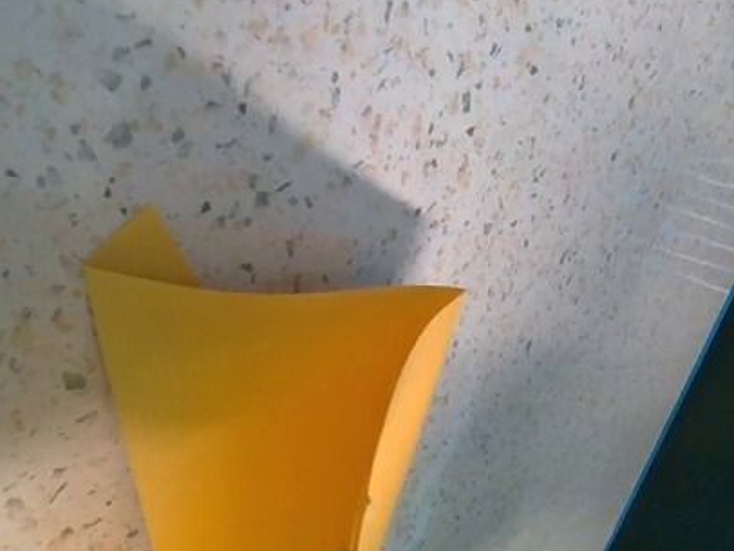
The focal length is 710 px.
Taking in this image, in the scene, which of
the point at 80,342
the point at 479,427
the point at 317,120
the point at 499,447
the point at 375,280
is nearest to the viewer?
the point at 80,342

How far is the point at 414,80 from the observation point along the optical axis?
5.38 inches

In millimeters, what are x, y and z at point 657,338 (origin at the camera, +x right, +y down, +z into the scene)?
(167, 37, 408)

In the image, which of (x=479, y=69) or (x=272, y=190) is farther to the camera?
(x=479, y=69)

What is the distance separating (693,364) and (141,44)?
0.55 meters

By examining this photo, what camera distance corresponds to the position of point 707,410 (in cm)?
63.7

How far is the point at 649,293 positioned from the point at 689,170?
0.211 ft

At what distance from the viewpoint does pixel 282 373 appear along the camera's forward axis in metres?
0.11

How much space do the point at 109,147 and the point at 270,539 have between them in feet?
0.23

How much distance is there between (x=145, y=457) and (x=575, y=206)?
6.51 inches

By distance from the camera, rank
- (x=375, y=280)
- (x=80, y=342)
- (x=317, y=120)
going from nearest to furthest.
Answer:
(x=80, y=342)
(x=317, y=120)
(x=375, y=280)

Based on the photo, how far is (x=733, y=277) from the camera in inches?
21.24

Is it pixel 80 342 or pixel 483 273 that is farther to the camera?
pixel 483 273

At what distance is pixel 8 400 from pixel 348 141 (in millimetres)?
70

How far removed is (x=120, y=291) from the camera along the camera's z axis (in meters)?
0.10

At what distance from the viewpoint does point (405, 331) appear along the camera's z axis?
4.71 inches

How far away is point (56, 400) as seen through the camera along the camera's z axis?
0.10m

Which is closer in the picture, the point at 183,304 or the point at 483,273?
the point at 183,304

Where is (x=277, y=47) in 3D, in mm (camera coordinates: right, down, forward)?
(-13, -34, 107)

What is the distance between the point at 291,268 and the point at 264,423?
3.0 cm

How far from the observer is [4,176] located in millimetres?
81

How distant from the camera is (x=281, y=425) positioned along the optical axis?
0.369ft

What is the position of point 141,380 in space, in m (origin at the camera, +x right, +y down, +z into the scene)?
(-0.033, 0.015, 0.100)
